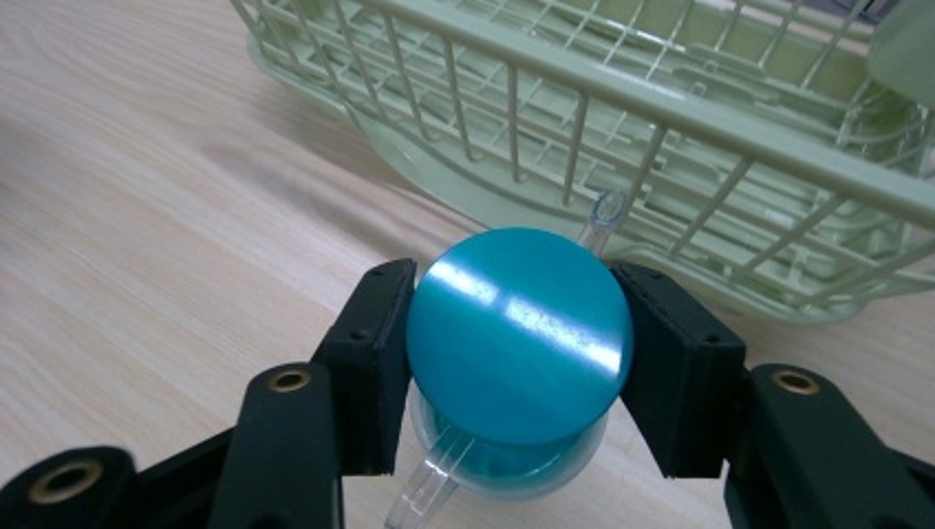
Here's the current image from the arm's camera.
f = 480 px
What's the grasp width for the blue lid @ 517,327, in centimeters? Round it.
around 4 centimeters

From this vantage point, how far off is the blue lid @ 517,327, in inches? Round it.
around 3 inches

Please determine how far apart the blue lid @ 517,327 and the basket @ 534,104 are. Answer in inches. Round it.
around 11 inches

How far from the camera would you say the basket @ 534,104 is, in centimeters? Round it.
around 32 centimeters

